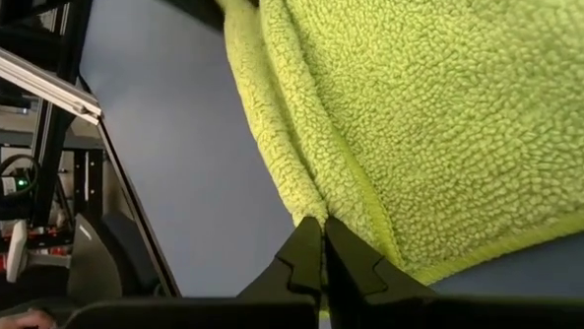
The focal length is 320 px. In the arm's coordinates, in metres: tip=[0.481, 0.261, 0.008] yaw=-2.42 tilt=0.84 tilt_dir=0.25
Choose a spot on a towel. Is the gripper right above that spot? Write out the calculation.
Towel: pixel (421, 98)
Spot straight below the gripper: (342, 227)
Offset right in the picture ~ 0.028 m
Offset up in the picture ~ 0.043 m
Picture right, in the arm's axes = (cos(yaw), sin(yaw)) = (cos(-2.42), sin(-2.42)) = (-0.751, -0.661)
Picture up, in the arm's axes = (-sin(yaw), cos(yaw)) = (0.661, -0.751)
Move = offset right * picture right + offset up * picture up = 0.028 * (-0.751, -0.661) + 0.043 * (0.661, -0.751) = (0.007, -0.051) m
New position = tip + move = (0.481, 0.261) + (0.007, -0.051) = (0.488, 0.210) m
Distance to move = sqrt(0.007**2 + (-0.051)**2) = 0.051 m
Lined up (within 0.02 m)? 0.051 >= 0.02, so no
